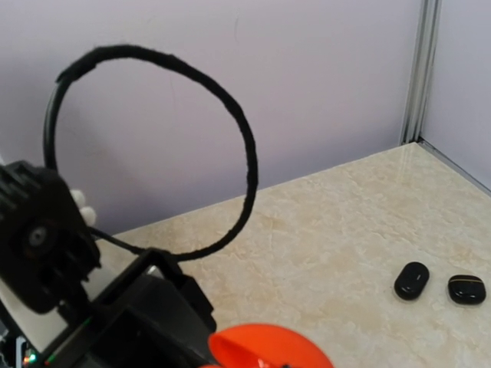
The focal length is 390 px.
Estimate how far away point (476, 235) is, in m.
0.59
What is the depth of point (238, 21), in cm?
59.4
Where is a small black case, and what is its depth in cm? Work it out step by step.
Pixel: (410, 284)
Opposite edges: (399, 274), (424, 287)
Span in pixels = √((424 − 399)² + (287 − 274)²) = 28 px
Real span ≈ 3.8 cm
Depth = focal length × real span / span in pixels = 390 × 3.8 / 28 = 52.9 cm
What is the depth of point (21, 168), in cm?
11.8
